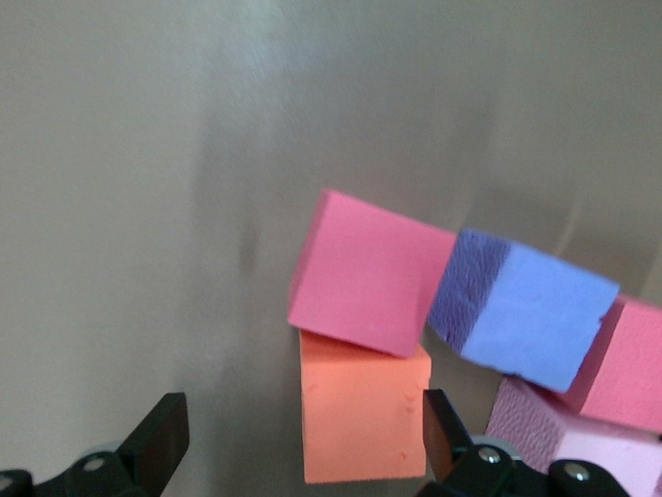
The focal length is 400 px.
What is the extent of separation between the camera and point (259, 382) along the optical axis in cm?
23.8

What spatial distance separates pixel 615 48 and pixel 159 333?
0.307m

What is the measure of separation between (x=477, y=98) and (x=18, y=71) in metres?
0.238

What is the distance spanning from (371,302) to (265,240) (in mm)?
81

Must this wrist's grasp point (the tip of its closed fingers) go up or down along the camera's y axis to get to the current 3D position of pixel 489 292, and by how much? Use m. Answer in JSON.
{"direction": "up", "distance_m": 0.040}

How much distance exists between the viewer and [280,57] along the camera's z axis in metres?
0.208

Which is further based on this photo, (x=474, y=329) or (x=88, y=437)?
(x=88, y=437)

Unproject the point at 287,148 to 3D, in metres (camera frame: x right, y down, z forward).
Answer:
(-0.025, -0.055, 0.216)

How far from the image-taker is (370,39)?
21.1 cm

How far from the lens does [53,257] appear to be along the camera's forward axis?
21.3 centimetres

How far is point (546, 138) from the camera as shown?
23.1 centimetres

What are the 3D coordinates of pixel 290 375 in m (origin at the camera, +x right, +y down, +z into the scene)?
(-0.026, 0.075, 0.240)

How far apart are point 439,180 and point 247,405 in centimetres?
17.4

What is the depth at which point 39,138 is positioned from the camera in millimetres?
202

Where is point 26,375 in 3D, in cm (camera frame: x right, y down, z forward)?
(-17.2, 7.0, 22.2)

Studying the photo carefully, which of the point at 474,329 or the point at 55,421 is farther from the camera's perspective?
the point at 55,421

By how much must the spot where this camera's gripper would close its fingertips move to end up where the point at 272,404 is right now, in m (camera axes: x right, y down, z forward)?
(-0.026, 0.034, 0.078)

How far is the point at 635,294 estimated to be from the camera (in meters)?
0.256

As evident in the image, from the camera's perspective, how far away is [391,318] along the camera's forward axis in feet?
0.568

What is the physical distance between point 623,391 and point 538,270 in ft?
0.279

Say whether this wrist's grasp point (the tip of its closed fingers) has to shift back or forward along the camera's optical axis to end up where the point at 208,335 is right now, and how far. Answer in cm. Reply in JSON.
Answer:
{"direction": "forward", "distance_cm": 6.6}

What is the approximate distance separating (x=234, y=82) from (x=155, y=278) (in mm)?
114

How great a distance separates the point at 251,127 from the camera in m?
0.213

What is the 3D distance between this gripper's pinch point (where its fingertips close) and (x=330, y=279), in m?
0.049

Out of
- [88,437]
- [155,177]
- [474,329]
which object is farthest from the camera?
[88,437]

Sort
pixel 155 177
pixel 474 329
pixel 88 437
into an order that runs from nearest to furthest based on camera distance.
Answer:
1. pixel 474 329
2. pixel 155 177
3. pixel 88 437

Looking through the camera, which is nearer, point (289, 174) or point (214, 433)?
point (289, 174)
